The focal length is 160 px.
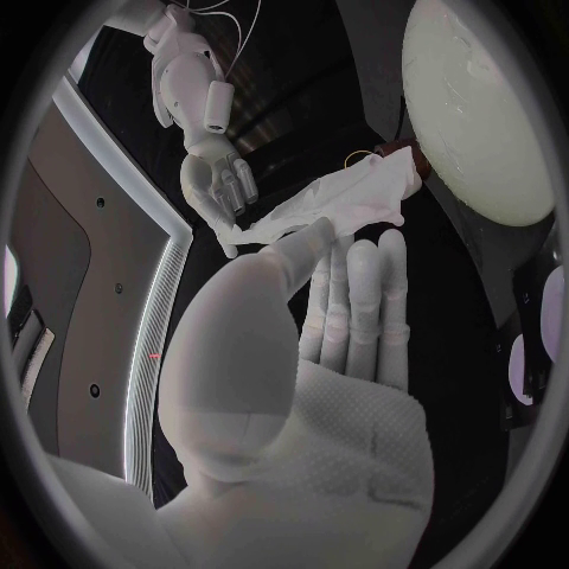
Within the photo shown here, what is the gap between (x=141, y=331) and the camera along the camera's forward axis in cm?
86.1

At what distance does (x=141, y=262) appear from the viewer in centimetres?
91.2

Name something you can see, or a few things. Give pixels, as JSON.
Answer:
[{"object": "balloon", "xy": [473, 108]}, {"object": "mask", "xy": [338, 203]}]

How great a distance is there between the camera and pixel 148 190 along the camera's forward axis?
0.969 metres
